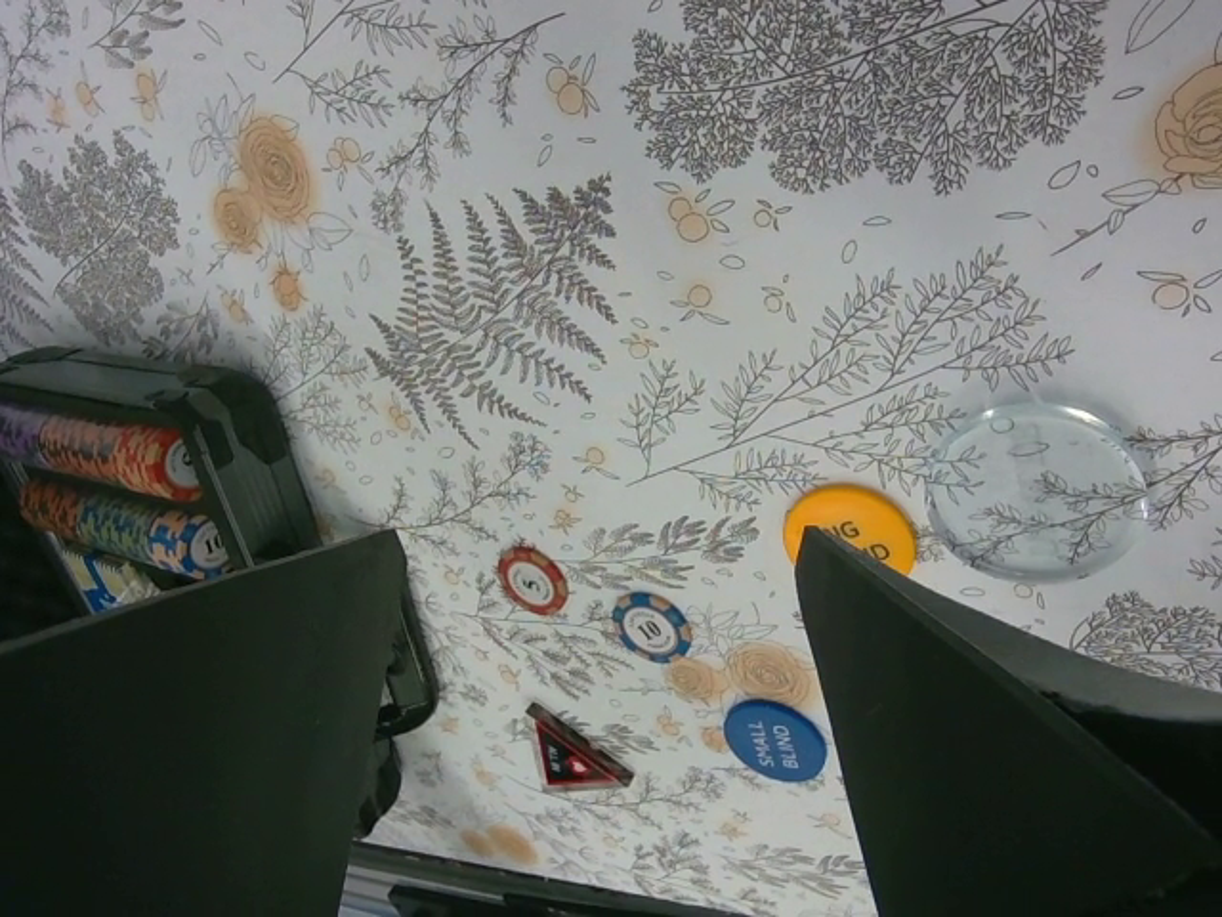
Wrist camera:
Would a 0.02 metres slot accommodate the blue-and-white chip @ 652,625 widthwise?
no
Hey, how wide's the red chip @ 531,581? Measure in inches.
1.5 inches
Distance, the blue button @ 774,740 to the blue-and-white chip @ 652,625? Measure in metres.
0.079 metres
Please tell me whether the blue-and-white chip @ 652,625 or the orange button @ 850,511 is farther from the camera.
the blue-and-white chip
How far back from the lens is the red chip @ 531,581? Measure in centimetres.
37.6 centimetres
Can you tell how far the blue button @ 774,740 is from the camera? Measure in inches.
13.8 inches
